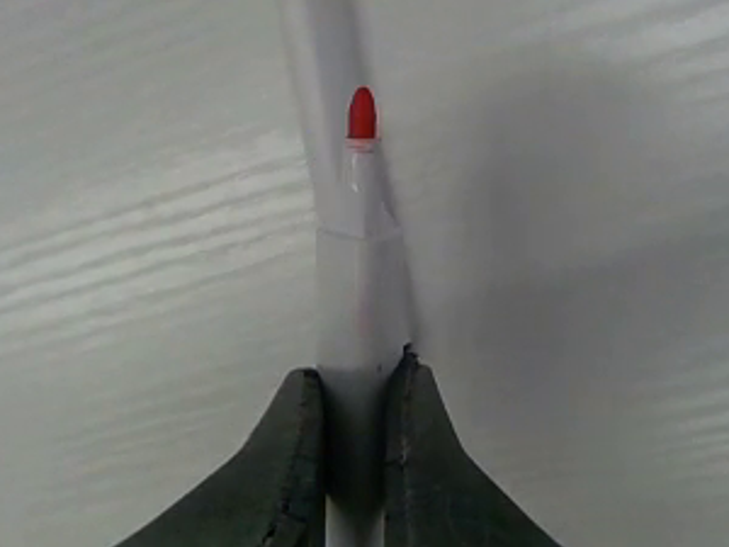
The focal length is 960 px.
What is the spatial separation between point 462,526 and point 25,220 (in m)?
0.14

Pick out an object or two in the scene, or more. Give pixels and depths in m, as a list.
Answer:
- white pen (346, 227): 0.181 m

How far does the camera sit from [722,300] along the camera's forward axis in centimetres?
17.5

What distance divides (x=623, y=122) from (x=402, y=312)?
0.05m

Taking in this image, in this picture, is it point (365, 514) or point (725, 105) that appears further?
point (725, 105)

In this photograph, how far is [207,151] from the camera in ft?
0.63

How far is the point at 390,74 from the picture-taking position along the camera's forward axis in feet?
0.59

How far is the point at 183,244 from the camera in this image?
0.20 m

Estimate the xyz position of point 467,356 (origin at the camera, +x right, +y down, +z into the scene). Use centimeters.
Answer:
(2.0, 1.6, 18.6)

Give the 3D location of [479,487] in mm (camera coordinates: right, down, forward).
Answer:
(12, 21, 96)

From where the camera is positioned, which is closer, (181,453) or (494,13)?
(494,13)

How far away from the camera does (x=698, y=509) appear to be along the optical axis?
0.598 feet

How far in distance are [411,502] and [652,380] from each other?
4.01 inches

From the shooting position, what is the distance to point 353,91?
0.597 feet

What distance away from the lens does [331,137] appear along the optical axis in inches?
7.23

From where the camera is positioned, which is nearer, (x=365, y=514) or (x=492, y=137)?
(x=365, y=514)

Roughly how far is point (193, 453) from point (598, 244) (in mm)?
93

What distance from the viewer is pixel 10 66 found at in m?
0.20
